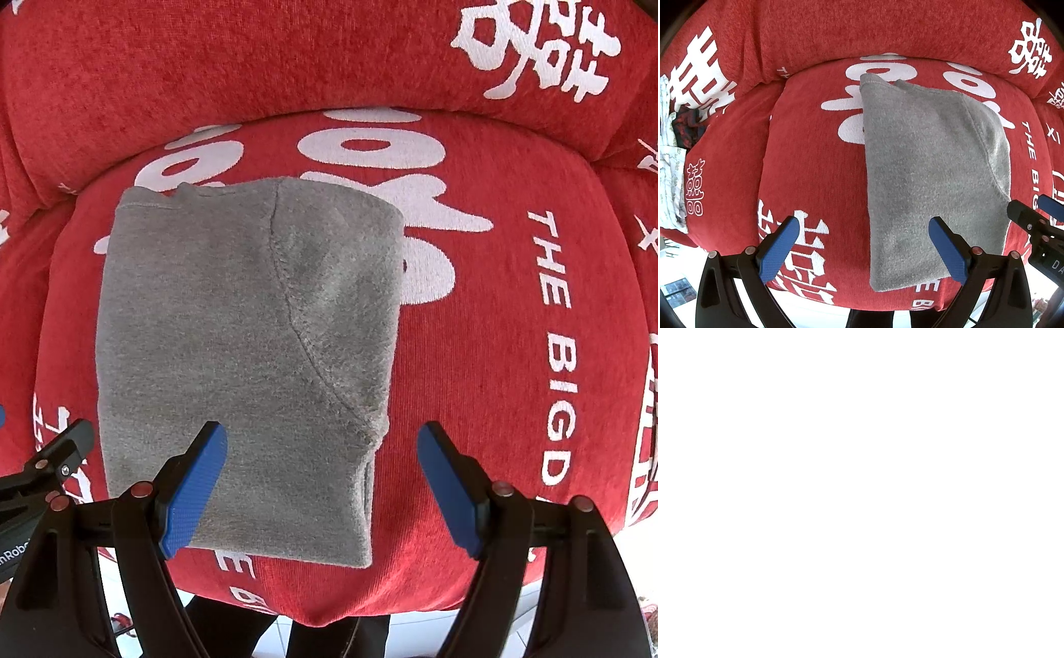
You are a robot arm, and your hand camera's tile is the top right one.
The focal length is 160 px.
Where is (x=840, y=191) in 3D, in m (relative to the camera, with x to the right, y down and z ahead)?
(-0.032, 0.028, 0.221)

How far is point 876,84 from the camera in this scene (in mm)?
197

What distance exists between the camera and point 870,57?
0.278m

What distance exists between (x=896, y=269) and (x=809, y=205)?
0.503 ft

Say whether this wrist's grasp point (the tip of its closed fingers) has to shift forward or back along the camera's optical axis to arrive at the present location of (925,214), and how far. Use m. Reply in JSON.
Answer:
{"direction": "forward", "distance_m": 0.025}

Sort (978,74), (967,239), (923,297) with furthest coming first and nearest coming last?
(978,74)
(923,297)
(967,239)

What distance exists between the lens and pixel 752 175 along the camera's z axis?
0.898ft

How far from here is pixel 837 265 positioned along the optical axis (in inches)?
8.13

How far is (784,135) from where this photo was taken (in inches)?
10.46

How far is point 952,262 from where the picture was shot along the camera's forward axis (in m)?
0.067

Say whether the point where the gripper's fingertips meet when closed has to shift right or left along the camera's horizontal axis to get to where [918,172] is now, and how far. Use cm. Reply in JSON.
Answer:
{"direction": "right", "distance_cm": 6.1}

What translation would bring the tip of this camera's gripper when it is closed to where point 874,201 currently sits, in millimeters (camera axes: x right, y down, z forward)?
(13, -2, 40)

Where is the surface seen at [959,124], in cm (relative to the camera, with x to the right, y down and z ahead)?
(13.1, -6.3, 17.4)

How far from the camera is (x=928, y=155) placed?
165 millimetres

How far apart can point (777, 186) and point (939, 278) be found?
0.292 m

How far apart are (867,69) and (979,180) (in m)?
0.282

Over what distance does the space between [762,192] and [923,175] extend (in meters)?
0.289

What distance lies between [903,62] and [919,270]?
1.223 ft

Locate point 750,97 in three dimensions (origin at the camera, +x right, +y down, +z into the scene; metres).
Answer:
(-0.297, -0.196, 0.295)

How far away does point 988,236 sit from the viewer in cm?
14.7

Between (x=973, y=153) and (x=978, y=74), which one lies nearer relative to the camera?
(x=973, y=153)

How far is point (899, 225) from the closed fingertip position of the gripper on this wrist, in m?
0.053

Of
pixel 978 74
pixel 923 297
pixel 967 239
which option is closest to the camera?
pixel 967 239

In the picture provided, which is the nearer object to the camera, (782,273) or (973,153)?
(973,153)

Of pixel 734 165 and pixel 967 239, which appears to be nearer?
pixel 967 239

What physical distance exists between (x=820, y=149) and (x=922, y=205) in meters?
0.172

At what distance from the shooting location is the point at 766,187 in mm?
258
